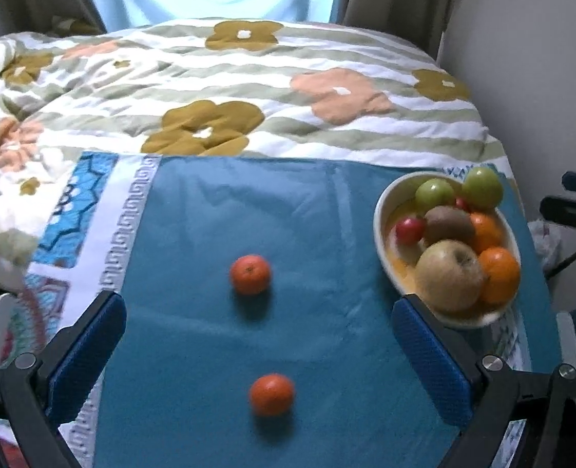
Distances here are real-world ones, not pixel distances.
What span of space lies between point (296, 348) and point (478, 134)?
0.789m

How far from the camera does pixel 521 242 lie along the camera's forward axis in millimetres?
353

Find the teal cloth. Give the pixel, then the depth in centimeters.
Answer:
[313, 218], 35.4 centimeters

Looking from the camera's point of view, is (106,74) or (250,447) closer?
(250,447)

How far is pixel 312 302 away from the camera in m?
0.301

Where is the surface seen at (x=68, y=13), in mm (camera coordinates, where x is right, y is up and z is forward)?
(-1071, 1071, 980)

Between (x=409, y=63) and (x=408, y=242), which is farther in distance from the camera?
(x=409, y=63)

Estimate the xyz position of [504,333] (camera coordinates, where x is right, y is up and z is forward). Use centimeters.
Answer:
(25.2, -12.1, 29.1)

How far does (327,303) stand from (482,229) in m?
0.193

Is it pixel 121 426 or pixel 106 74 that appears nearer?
pixel 121 426

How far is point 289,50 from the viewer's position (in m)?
0.917

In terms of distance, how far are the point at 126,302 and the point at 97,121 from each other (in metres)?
0.660

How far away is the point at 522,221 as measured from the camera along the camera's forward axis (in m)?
0.372

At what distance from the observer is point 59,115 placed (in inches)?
27.50

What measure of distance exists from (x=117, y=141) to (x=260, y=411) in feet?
2.284

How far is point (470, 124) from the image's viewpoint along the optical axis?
2.466 feet

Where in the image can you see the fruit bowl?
(385,244)

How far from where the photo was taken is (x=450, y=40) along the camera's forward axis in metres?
1.088

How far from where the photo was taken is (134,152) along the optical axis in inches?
25.43
